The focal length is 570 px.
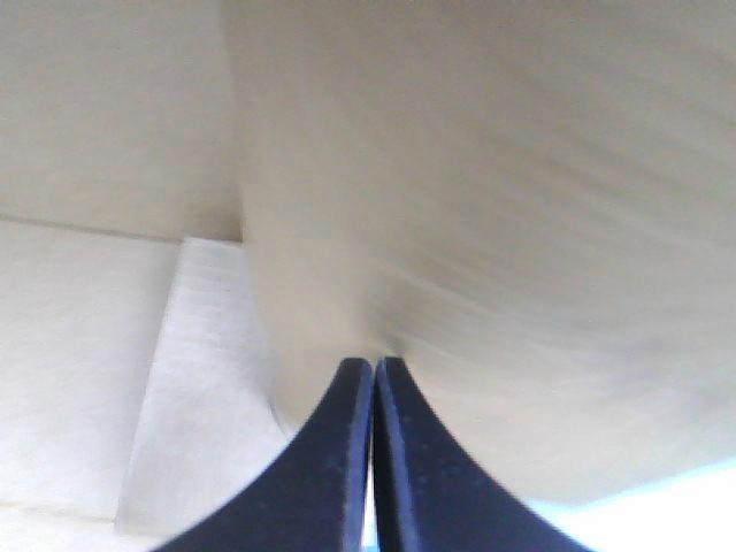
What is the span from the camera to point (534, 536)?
0.203ft

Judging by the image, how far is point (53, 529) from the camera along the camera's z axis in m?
0.199

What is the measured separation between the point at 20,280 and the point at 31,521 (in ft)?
0.290

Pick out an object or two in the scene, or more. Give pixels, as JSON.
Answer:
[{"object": "box", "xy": [483, 207]}]

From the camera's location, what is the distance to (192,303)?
8.92 inches

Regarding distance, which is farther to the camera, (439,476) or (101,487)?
(101,487)

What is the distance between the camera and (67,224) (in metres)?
0.232

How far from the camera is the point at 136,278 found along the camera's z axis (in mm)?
226

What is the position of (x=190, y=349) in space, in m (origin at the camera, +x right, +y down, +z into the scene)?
(-0.068, 0.039, 0.221)

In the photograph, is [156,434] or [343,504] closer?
[343,504]

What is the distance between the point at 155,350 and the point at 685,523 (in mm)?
211

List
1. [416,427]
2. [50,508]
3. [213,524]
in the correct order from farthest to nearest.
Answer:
[50,508]
[416,427]
[213,524]

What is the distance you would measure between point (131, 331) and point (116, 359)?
0.011 meters

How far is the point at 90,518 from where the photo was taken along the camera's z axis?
0.658 feet

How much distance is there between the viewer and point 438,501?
0.070 metres

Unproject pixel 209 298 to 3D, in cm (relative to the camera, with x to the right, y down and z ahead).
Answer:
(-6.3, 2.0, 22.8)

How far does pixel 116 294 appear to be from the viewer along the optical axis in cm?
22.3

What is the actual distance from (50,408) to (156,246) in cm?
7.0
